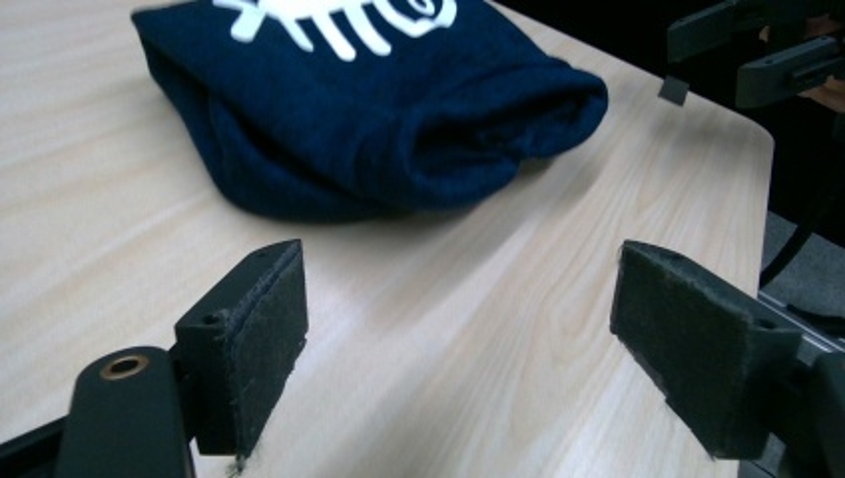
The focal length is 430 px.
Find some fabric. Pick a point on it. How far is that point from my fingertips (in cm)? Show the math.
Where the fingertips would meet: pixel (459, 267), depth ≈ 11.4 cm
Fabric: pixel (367, 108), depth ≈ 18.5 cm
Ahead = object depth - fingertip depth = 18.5 - 11.4 = 7.1 cm
Right of the fingertips ≈ -3.3 cm
Down from the fingertips ≈ -6.3 cm
Distance = sqrt(ahead^2 + right^2 + down^2) = sqrt(7.1^2 + (-3.3)^2 + (-6.3)^2) = 10.0 cm
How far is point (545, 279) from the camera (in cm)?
19.2
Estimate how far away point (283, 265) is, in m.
0.087
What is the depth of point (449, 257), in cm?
18.9
